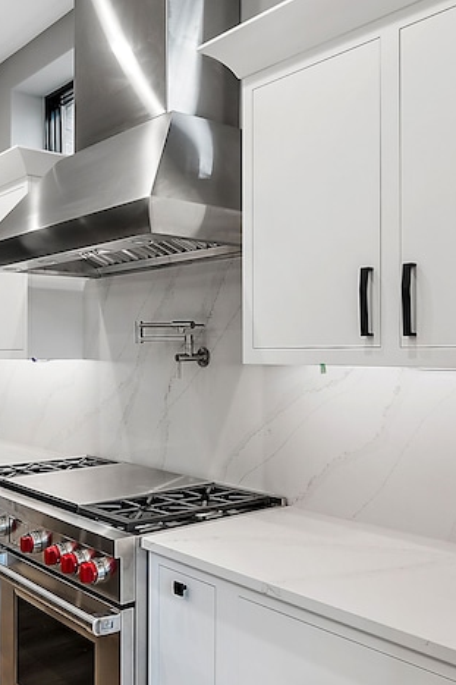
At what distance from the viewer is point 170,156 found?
7.33 ft

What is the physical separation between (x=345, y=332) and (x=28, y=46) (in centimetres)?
272

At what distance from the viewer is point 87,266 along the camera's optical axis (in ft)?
9.95

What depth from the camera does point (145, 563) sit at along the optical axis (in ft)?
6.63

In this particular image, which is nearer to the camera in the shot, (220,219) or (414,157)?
(414,157)

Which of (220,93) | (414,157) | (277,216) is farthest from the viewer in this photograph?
(220,93)

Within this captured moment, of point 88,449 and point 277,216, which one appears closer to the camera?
point 277,216

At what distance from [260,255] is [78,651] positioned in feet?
4.01

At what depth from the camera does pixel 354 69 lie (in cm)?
192

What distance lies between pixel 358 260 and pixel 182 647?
1057 millimetres

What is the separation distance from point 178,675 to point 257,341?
0.90 m

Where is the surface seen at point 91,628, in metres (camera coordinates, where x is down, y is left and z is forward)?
(0.75, 0.36, 1.99)

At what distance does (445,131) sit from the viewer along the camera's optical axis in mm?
1729

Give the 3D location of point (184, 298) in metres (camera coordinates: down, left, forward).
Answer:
(-0.17, 0.17, 2.89)

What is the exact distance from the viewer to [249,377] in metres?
2.59

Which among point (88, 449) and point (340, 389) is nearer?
point (340, 389)

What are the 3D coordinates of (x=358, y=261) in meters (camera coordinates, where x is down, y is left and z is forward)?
(-0.20, -0.32, 1.91)

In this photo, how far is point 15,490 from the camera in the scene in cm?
263

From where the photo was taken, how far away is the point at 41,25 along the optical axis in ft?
11.9

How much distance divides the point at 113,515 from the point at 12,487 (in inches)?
25.4

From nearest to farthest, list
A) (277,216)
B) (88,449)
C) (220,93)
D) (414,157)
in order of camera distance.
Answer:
(414,157)
(277,216)
(220,93)
(88,449)

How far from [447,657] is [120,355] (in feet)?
6.94

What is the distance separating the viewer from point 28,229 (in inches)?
106
